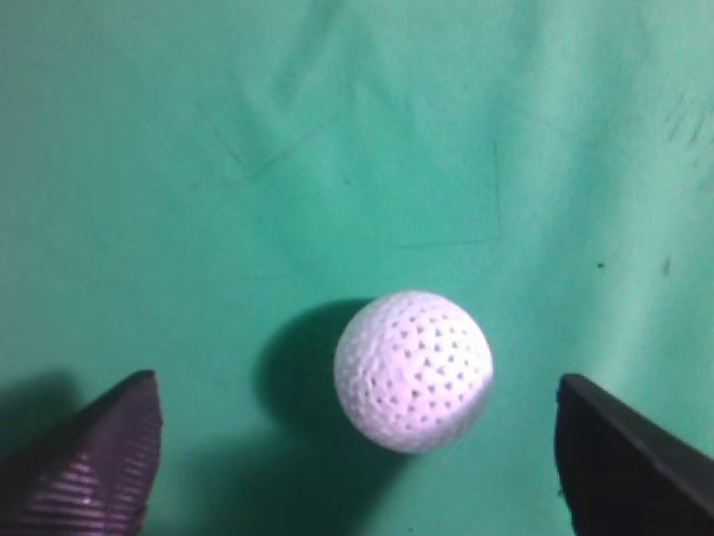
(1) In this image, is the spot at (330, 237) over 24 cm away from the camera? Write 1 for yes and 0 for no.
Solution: 0
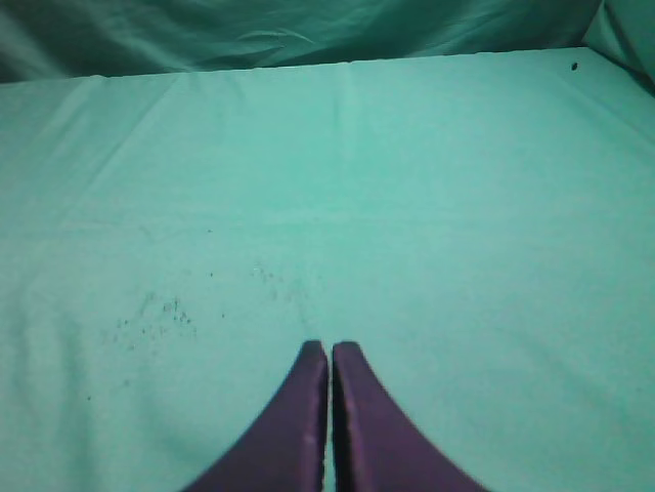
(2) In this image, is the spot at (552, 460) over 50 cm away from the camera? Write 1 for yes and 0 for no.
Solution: 0
